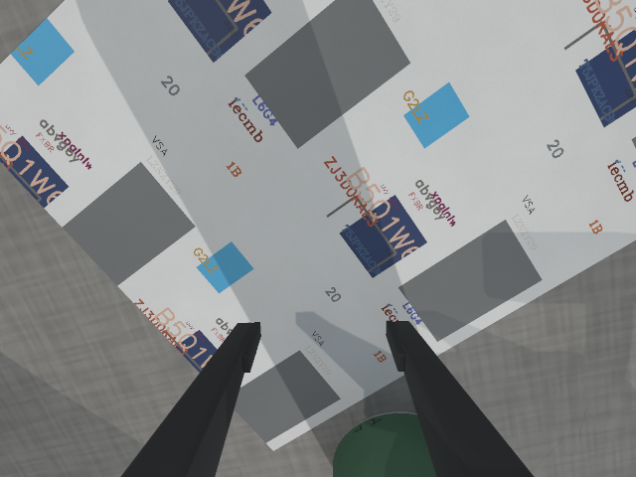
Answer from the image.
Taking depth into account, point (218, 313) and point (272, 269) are 34 millimetres apart.
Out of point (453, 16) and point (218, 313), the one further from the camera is point (218, 313).
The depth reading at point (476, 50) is 138 millimetres.
